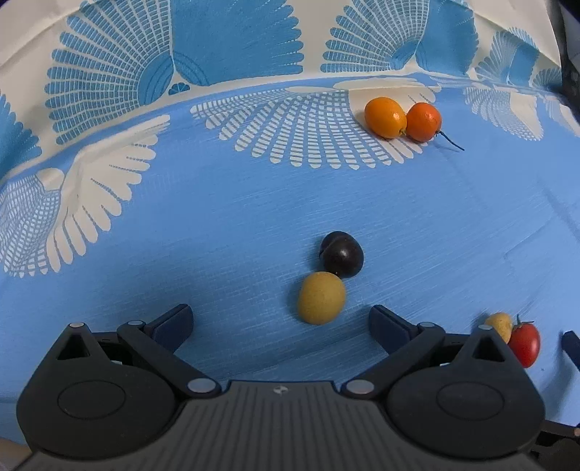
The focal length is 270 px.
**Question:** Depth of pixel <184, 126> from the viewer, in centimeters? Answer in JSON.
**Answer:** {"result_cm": 21.8}

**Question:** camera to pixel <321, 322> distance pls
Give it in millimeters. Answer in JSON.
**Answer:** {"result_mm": 141}

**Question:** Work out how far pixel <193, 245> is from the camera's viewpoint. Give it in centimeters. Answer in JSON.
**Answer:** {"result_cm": 17.0}

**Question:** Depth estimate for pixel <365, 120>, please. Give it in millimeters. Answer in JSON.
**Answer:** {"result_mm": 224}

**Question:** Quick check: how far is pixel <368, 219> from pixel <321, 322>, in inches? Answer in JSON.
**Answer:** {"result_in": 3.1}

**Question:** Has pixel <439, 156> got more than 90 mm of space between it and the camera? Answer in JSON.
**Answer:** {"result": true}

